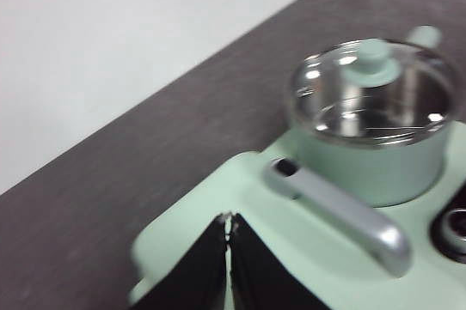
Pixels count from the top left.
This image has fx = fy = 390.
How far is the lid at (415, 83) from me, looking through this camera, in mm? A rough figure will do. Just the number. 416
Next: overall length of the lid at (415, 83). Report lengths in mm. A rough figure will do. Just the number. 158
